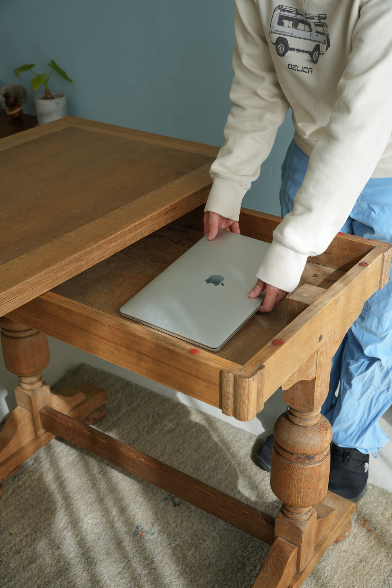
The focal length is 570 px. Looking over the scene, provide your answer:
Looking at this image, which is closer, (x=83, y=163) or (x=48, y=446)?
(x=83, y=163)

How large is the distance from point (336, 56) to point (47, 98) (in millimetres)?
1820

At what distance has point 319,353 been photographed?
2.77 ft

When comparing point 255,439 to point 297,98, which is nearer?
point 297,98

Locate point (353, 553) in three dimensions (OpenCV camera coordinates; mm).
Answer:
(321, 531, 1160)

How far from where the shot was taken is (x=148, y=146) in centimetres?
130

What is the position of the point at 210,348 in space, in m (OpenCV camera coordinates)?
(0.02, 0.08, 0.81)

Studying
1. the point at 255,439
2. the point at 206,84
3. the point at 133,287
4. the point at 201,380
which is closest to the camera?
the point at 201,380

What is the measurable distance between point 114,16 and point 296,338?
1879mm

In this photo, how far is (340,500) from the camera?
1.19m

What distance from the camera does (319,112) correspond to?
1.00 m

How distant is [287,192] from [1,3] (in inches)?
77.5

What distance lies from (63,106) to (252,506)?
191 centimetres

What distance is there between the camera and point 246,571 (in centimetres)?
111

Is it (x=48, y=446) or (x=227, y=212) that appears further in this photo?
(x=48, y=446)

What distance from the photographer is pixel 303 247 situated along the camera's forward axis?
83 centimetres

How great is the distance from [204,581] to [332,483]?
1.23 feet

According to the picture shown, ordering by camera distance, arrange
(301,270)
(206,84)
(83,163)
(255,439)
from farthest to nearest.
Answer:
1. (206,84)
2. (255,439)
3. (83,163)
4. (301,270)

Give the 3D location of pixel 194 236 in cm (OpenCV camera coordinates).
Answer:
(0, -12, 119)

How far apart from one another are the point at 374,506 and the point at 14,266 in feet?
3.13

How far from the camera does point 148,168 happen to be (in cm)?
117

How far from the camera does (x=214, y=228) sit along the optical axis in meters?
1.05

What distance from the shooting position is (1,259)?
0.82 metres
